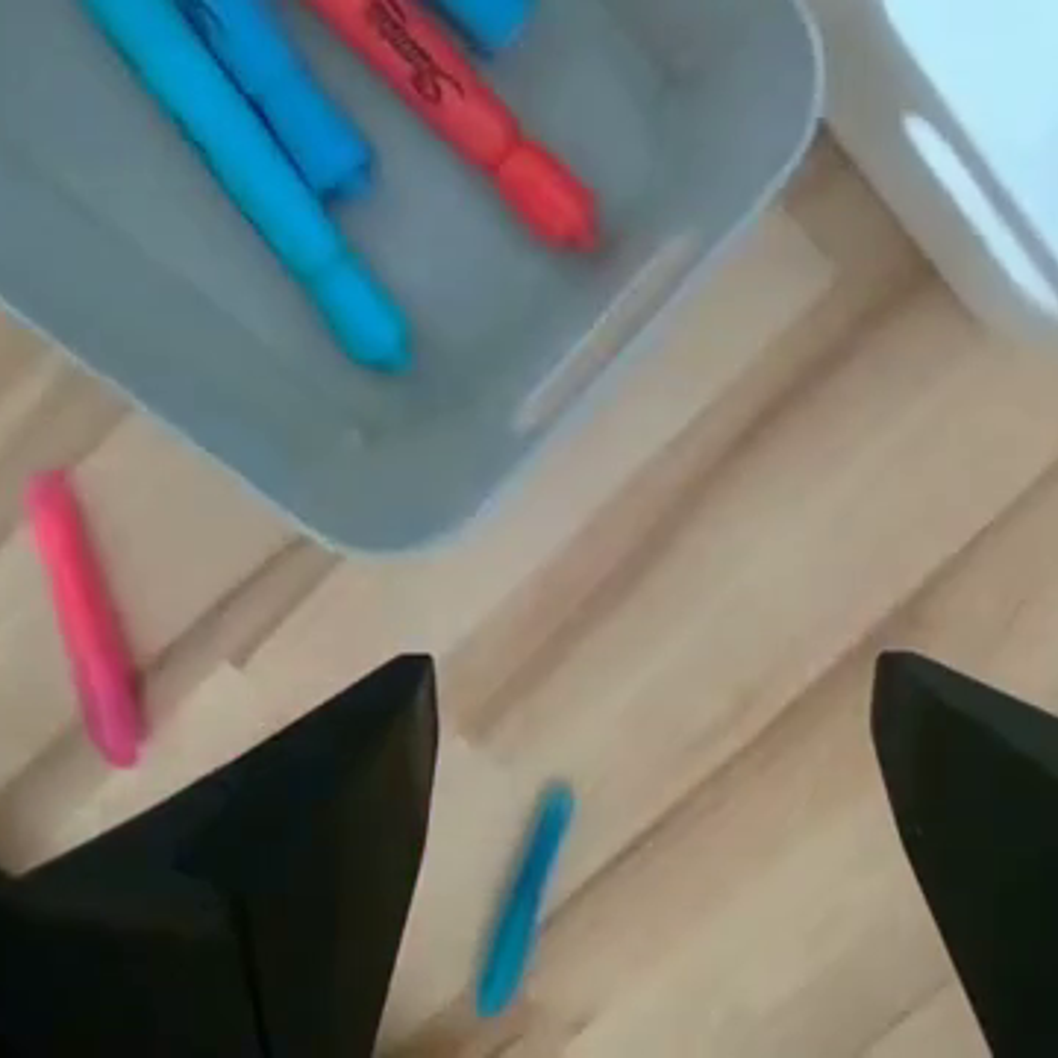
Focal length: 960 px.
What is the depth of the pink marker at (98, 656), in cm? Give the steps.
True span ≈ 9.0 cm
Edges: (46, 470), (129, 764)
Span in the image = sqrt((129 - 46)^2 + (764 - 470)^2) = 305 px
Distance from the camera = focal length * true span / span in the image = 960 * 9.0 / 305 = 28.3 cm
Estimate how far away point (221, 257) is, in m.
0.247
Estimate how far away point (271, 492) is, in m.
0.190
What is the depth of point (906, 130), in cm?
20.9
